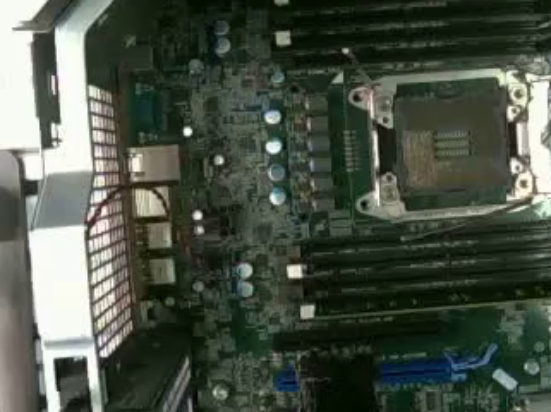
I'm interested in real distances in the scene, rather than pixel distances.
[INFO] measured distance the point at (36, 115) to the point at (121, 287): 4.1in
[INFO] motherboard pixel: (248, 191)
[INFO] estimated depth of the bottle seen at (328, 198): not in frame
